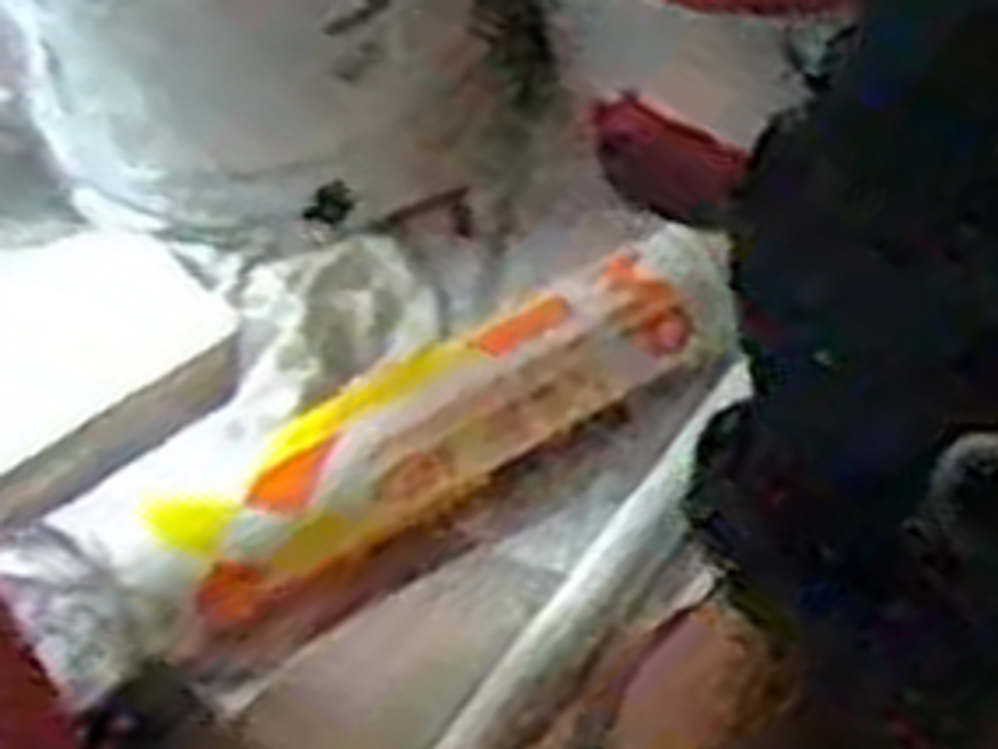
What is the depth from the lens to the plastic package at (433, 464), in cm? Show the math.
Edge pixels: (185, 595), (724, 276)
Actual size parallel to the image plane ≈ 20.2 cm
Size in the image = √((724 − 185)² + (595 − 276)²) = 626 px
Focal length ≈ 2780 px
Distance from the camera = focal length × actual size / size in the image = 2780 × 20.2 / 626 = 89.7 cm
